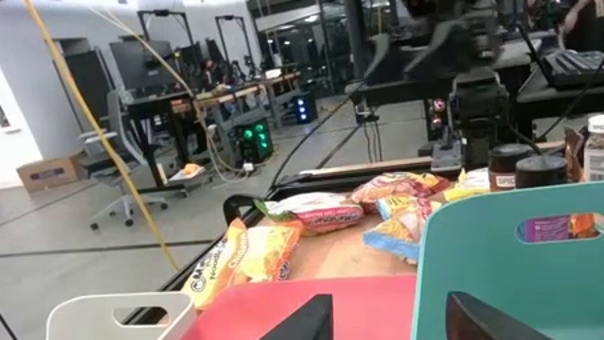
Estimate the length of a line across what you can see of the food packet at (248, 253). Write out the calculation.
Real size ≈ 13.8 cm
Edges: (189, 276), (299, 234)
Apparent size = sqrt((299 - 189)^2 + (276 - 234)^2) = 118 px
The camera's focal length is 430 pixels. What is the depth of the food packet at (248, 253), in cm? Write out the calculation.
Depth = focal length * real size / apparent size = 430 * 13.8 / 118 = 50.3 cm
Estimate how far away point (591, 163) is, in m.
0.513
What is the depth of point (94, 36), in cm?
516.6
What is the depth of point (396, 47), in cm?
53.9
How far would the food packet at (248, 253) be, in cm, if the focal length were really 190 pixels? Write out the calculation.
Depth = focal length * real size / apparent size = 190 * 13.8 / 118 = 22.2 cm
